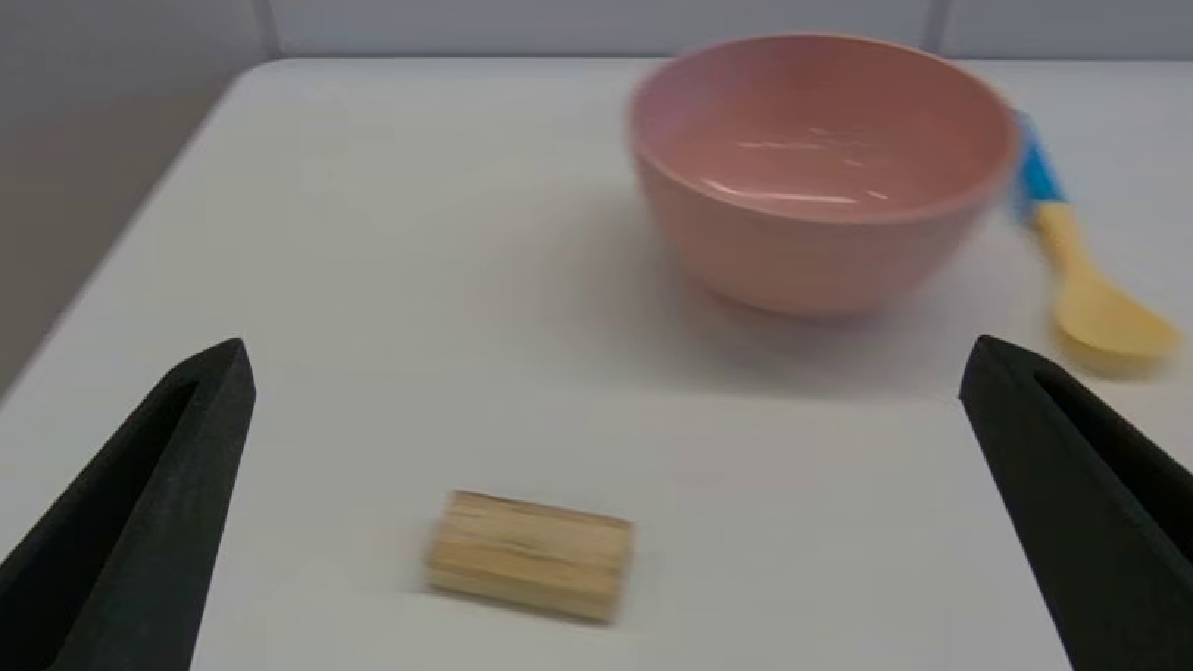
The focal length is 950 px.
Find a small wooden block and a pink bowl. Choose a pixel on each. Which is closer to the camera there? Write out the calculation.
Small wooden block: pixel (531, 555), depth ≈ 29.6 cm
Pink bowl: pixel (825, 146), depth ≈ 43.2 cm
Depths: 29.6 < 43.2
Closer: small wooden block
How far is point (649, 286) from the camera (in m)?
0.415
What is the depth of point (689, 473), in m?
0.337
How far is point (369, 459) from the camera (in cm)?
35.0
